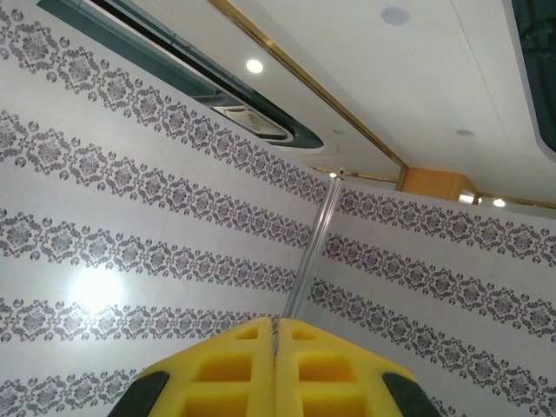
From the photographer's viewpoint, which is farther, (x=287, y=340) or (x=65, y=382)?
(x=65, y=382)

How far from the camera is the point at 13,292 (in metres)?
0.522

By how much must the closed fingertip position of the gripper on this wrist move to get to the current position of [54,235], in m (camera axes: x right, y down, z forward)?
(-0.352, 0.005, 0.451)

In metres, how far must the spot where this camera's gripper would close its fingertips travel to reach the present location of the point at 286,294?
0.914

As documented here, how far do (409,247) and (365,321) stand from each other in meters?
0.218

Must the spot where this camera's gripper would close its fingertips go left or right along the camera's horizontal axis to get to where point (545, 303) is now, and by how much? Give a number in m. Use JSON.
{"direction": "right", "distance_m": 0.516}

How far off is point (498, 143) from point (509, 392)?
277.0 cm

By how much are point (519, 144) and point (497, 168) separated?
629mm

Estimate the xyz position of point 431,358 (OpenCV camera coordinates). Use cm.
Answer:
(35.0, 32.3, 74.5)

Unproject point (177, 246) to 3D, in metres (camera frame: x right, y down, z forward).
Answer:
(-0.196, 0.072, 0.709)

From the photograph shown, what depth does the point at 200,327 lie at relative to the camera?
2.610 ft

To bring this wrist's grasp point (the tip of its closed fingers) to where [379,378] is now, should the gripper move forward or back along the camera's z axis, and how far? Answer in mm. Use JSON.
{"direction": "back", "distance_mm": 32}

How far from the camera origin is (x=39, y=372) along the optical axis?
0.572 meters

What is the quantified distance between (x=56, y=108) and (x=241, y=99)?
10.584 feet

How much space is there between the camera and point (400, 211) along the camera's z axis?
0.865 m

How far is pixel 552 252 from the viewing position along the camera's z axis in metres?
0.649

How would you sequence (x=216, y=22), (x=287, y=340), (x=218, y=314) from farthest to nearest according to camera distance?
(x=216, y=22), (x=218, y=314), (x=287, y=340)

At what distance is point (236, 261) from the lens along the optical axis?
831 millimetres

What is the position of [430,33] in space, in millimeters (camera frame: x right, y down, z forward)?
(861, -968, 1840)

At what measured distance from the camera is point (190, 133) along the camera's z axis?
676 mm

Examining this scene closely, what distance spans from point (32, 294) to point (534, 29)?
247.3 cm

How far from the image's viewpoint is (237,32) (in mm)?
2427

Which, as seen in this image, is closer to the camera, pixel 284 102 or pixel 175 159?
pixel 175 159

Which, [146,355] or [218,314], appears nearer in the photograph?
[146,355]

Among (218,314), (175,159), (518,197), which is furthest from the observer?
(518,197)

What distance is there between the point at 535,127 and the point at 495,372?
2434 millimetres

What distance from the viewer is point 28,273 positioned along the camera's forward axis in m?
0.529
